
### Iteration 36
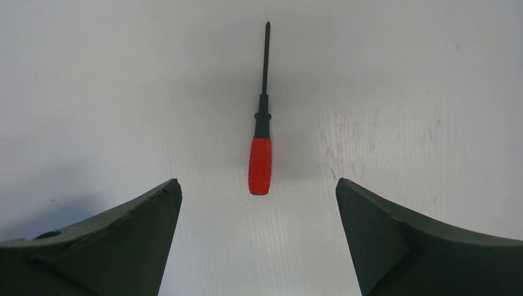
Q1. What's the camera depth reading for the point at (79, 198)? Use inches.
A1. 12.2 inches from the camera.


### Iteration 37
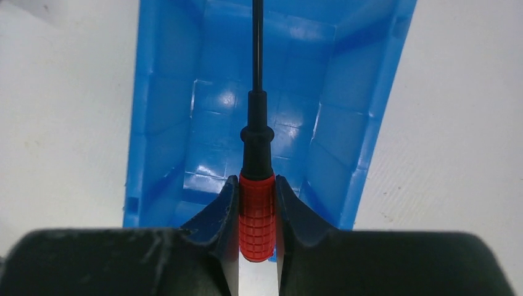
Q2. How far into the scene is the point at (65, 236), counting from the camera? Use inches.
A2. 1.4 inches.

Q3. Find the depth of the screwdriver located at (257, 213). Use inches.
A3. 5.2 inches or so.

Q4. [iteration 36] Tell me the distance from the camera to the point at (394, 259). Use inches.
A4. Roughly 3.3 inches.

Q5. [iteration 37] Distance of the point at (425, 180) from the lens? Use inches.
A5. Depth: 11.6 inches.

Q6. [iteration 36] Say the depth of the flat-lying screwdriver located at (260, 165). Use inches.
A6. It's roughly 10.3 inches from the lens.

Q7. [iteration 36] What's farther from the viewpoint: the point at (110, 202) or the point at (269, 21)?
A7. Probably the point at (110, 202).

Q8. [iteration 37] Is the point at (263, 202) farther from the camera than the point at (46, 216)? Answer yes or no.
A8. No.

